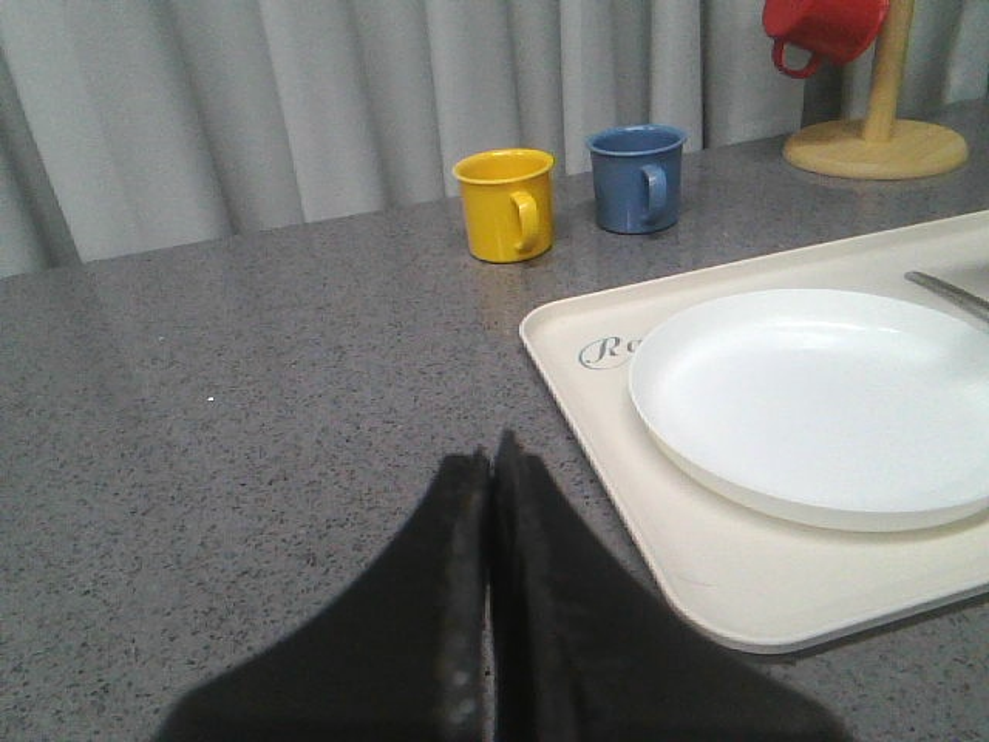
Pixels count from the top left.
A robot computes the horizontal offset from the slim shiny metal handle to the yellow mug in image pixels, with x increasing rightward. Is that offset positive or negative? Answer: negative
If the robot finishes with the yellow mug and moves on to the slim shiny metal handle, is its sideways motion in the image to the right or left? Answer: right
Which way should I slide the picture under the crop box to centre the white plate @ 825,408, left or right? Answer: left
